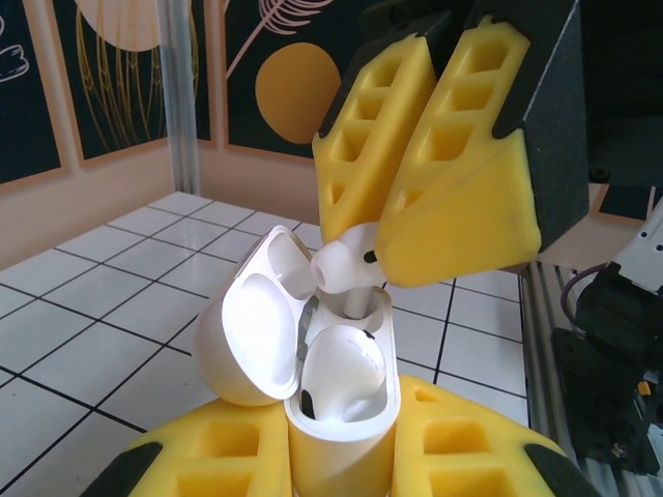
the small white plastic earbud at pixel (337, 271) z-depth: 94 mm
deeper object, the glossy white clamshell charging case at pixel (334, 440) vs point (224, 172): Point (224, 172)
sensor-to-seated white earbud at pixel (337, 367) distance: 72 mm
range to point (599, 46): 109 mm
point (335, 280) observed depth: 94 mm
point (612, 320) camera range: 390 mm
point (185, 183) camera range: 909 mm
